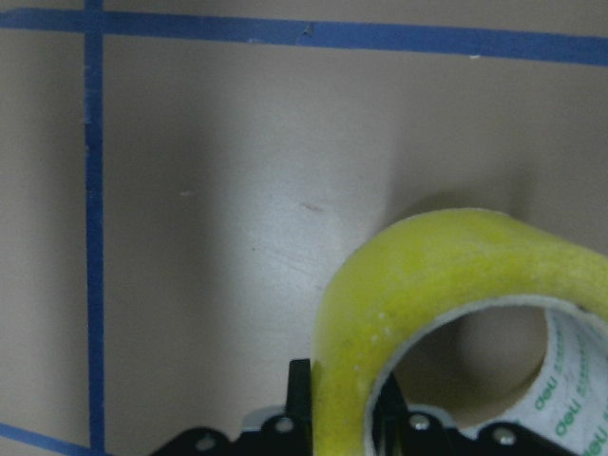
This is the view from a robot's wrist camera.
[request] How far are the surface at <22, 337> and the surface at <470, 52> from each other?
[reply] Approx. 27.2 cm.
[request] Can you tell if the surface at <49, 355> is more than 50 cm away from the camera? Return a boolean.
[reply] False
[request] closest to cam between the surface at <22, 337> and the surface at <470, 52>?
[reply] The surface at <470, 52>.
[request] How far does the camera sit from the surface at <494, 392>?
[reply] Approx. 19.3 cm.
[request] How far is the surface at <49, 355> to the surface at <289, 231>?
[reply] Approx. 16.1 cm.
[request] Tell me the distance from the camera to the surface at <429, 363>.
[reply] Approx. 19.8 cm.
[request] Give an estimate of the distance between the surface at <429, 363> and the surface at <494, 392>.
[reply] Approx. 3.0 cm.
